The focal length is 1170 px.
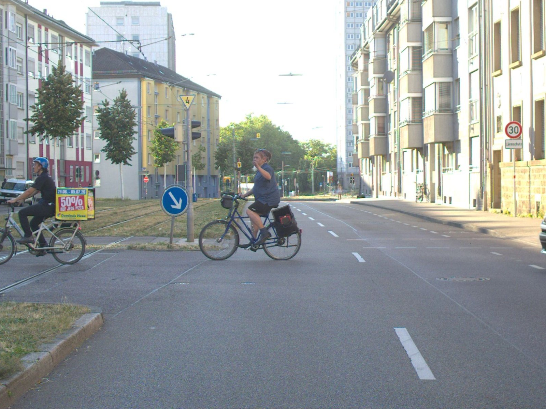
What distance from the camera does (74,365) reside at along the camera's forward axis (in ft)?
30.9

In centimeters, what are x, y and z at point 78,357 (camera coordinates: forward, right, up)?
(976, -162, -127)

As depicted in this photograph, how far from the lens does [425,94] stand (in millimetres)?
63096

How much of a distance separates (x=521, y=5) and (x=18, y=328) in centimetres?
3384

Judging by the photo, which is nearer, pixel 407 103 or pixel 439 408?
pixel 439 408

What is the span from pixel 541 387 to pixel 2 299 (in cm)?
752

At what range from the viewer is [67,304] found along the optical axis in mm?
12834

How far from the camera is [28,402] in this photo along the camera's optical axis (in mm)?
7798

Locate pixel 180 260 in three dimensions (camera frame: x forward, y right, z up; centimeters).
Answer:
(2114, -167, -100)

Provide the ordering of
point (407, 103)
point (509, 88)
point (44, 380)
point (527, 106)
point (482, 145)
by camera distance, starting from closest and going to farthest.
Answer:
point (44, 380) < point (527, 106) < point (509, 88) < point (482, 145) < point (407, 103)

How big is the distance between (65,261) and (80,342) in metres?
10.7

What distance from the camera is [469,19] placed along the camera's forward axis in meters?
51.8

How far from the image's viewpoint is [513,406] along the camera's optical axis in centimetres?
793

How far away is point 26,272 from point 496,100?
30.5m

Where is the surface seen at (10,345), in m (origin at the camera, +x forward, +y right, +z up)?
(9.56, -2.14, -1.15)

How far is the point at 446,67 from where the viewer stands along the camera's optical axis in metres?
53.4

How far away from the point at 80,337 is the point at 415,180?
205 ft

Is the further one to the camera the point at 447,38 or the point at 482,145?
the point at 447,38

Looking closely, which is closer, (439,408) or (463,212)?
(439,408)

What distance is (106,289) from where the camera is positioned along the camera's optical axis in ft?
50.1

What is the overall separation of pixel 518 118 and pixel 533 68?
2.98 m

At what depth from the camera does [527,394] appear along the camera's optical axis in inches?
326

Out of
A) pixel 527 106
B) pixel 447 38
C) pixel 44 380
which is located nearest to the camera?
pixel 44 380
